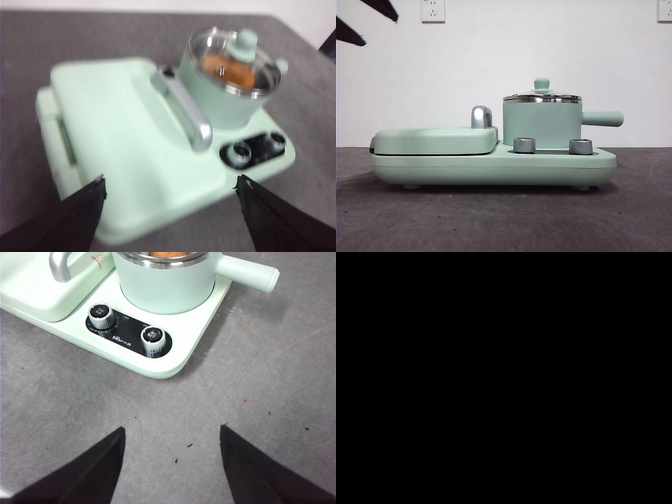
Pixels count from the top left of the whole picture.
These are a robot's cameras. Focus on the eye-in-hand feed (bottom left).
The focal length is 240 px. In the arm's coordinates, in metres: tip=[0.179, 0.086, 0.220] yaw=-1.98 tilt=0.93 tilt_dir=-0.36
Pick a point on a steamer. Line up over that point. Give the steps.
Steamer: at (168, 283)
Where the gripper would land: (180, 487)
Offset right in the picture ≈ -0.012 m
Offset up in the picture ≈ 0.225 m
Picture right, in the arm's axes = (cos(yaw), sin(yaw)) = (cos(-1.98), sin(-1.98)) = (-0.398, -0.917)
Picture up, in the arm's axes = (-sin(yaw), cos(yaw)) = (0.917, -0.398)
Move = offset right · picture right + offset up · picture up = -0.012 · (-0.398, -0.917) + 0.225 · (0.917, -0.398) = (0.211, -0.079) m
Target = tip + move = (0.179, 0.086) + (0.211, -0.079) = (0.390, 0.007) m
Distance to move = √(0.211² + (-0.079)²) = 0.225 m
Lined up already (within 0.02 m)? 0.225 ≥ 0.02, so no
